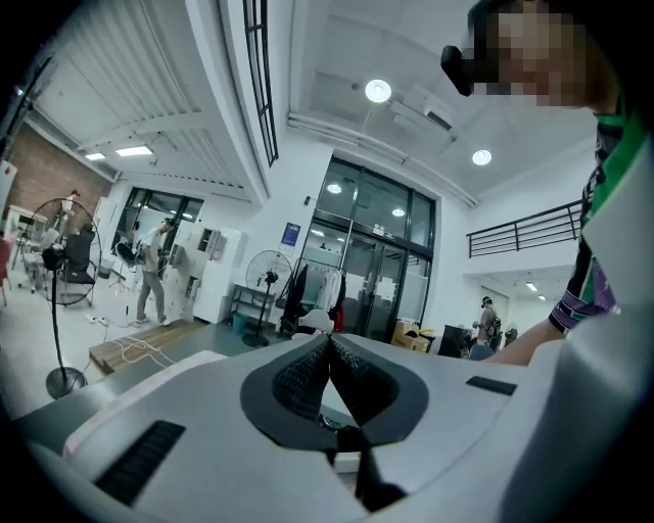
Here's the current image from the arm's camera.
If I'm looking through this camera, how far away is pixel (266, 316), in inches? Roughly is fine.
Approx. 114 inches
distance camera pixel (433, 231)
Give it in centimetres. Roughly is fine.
Approx. 456 centimetres
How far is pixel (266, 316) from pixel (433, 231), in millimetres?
Approx. 5484 millimetres
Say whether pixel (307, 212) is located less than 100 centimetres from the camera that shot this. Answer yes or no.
No
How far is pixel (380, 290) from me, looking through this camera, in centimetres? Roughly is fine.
Approx. 400 centimetres
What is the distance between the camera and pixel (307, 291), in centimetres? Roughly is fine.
Approx. 345 centimetres
